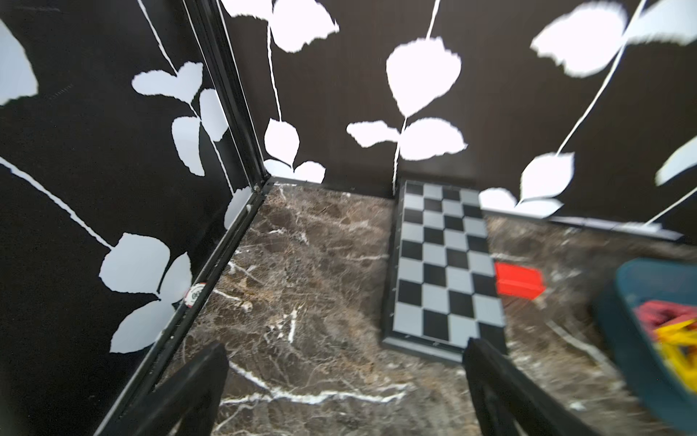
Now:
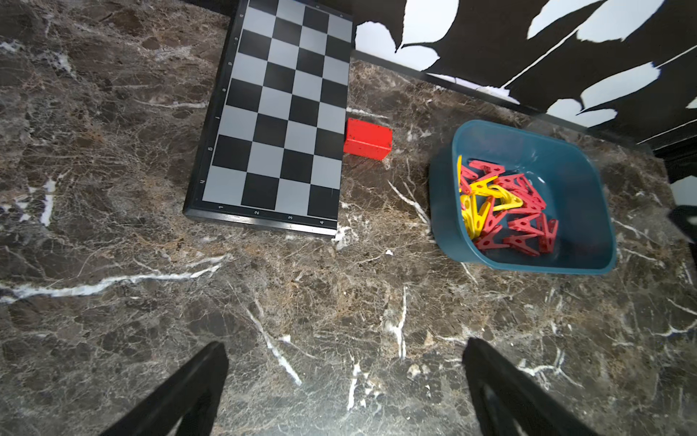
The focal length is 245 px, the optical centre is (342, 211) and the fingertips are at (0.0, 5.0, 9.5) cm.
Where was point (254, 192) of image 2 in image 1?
[431, 325]
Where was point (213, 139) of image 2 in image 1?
[395, 282]
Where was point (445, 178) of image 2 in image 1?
[620, 319]
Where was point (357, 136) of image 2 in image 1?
[506, 278]
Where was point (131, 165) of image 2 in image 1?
[337, 300]
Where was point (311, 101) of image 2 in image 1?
[460, 251]
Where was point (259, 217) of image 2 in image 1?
[437, 348]
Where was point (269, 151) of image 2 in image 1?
[437, 291]
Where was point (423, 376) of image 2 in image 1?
out of view
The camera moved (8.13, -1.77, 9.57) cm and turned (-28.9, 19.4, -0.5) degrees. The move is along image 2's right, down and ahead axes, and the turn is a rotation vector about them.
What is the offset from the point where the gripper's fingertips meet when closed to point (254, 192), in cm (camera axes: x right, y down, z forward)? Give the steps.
Match in image 1: (431, 325)
Lens distortion: small
With the camera's turn undone = (431, 325) rotated by (28.9, -19.4, 0.5) degrees = (339, 191)
Shift in x = 339 - 254 = 85 px
Pixels from centre = 339 - 342 = -3 px
Depth = (focal length * move right - pixels from centre * move ahead) / shift = (245 * 8.13 - (-3) * 9.57) / 85 = (1991.85 - (-28.71)) / 85 = 2020.56 / 85 = 23.8 cm
Right of the camera = (x - centre x) * depth / focal length = (254 - 342) * 23.8 / 245 = -8.5 cm
Down from the camera = (y - centre y) * depth / focal length = (192 - 211) * 23.8 / 245 = -1.8 cm
From the fingertips = (right, down, depth) - fingertips = (-8.5, -1.8, 23.8) - (0.0, 5.0, 9.5) = (-8.5, -6.8, 14.3) cm
Between the fingers? no
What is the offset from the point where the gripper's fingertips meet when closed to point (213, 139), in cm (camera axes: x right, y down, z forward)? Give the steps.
Match in image 1: (395, 282)
Lens distortion: small
With the camera's turn undone = (395, 282) rotated by (28.9, -19.4, 0.5) degrees = (309, 154)
Shift in x = 309 - 213 = 96 px
Pixels from centre = 309 - 342 = -33 px
Depth = (focal length * move right - pixels from centre * move ahead) / shift = (245 * 8.13 - (-33) * 9.57) / 96 = (1991.85 - (-315.81)) / 96 = 2307.66 / 96 = 24.0 cm
Right of the camera: about -12.6 cm
Down from the camera: about -6.6 cm
From the fingertips = (right, down, depth) - fingertips = (-12.6, -6.6, 24.0) - (0.0, 5.0, 9.5) = (-12.6, -11.6, 14.5) cm
Between the fingers? no
